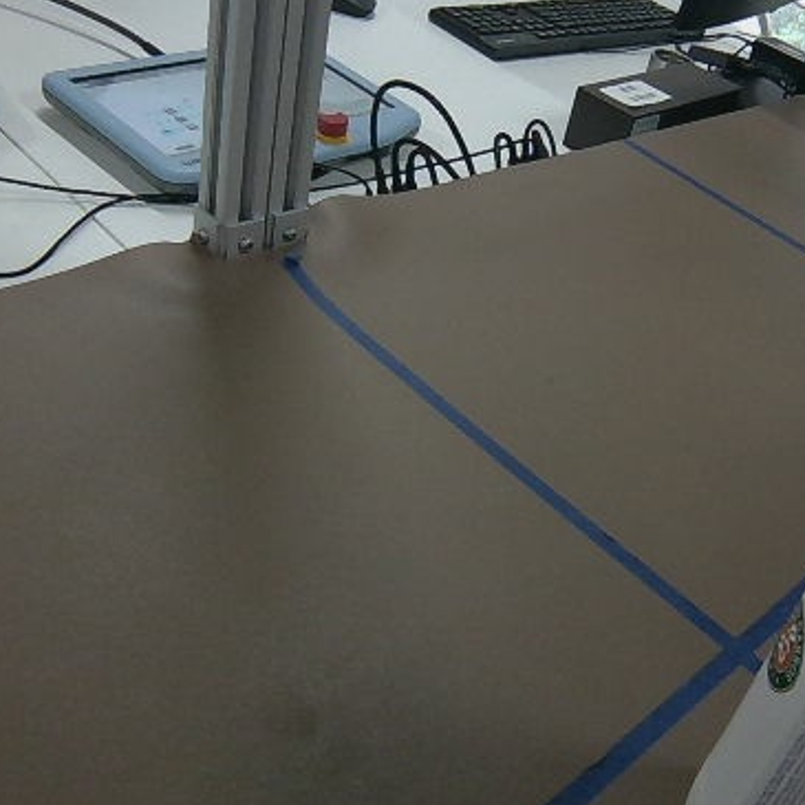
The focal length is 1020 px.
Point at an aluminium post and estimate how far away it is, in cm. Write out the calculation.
Pixel: (272, 34)
Edge pixels: (210, 34), (327, 42)
Apparent size = √((327 - 210)² + (42 - 34)²) = 117 px
Actual size ≈ 6.5 cm
Depth = focal length · actual size / apparent size = 1020 · 6.5 / 117 = 56.7 cm
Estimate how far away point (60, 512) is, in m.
0.45
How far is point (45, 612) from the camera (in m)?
0.41
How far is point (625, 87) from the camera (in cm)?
113.5
